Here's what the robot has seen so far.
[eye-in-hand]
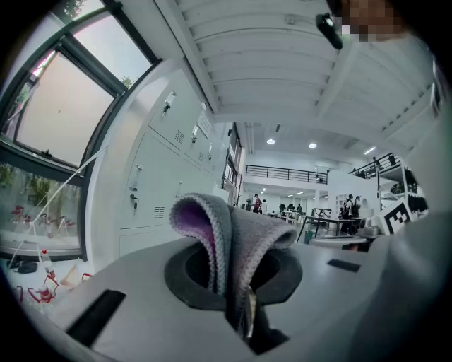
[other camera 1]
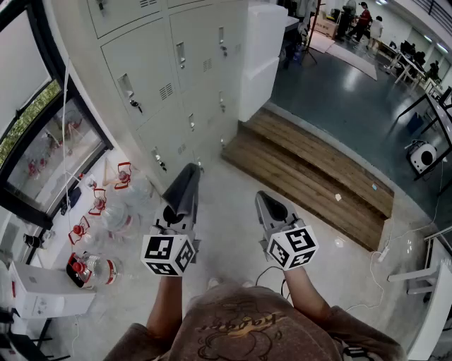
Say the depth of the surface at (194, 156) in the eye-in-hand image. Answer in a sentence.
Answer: The z-distance from the camera to the surface at (194, 156) in the eye-in-hand image is 76 centimetres.
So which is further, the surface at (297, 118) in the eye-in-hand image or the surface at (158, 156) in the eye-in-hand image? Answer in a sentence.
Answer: Checking the surface at (297, 118) in the eye-in-hand image against the surface at (158, 156) in the eye-in-hand image, the farther from the camera turns out to be the surface at (297, 118) in the eye-in-hand image.
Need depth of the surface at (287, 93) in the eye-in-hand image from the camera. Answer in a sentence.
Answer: The surface at (287, 93) in the eye-in-hand image sits 129 centimetres from the camera.
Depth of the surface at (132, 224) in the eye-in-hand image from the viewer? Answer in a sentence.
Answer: Seen from the camera, the surface at (132, 224) in the eye-in-hand image lies at a depth of 34 centimetres.
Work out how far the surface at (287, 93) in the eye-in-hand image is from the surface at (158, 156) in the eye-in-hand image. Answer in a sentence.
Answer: The direct distance between the surface at (287, 93) in the eye-in-hand image and the surface at (158, 156) in the eye-in-hand image works out to 197 centimetres.
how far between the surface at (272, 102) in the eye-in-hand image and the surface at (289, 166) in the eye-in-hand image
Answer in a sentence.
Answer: The surface at (272, 102) in the eye-in-hand image and the surface at (289, 166) in the eye-in-hand image sit about 520 centimetres from each other.
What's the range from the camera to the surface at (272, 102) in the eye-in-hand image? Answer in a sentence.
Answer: The depth of the surface at (272, 102) in the eye-in-hand image is 153 centimetres.
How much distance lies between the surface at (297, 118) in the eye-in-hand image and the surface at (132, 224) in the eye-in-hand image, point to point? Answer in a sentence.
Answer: The surface at (132, 224) in the eye-in-hand image lies at a distance from the surface at (297, 118) in the eye-in-hand image of about 228 centimetres.
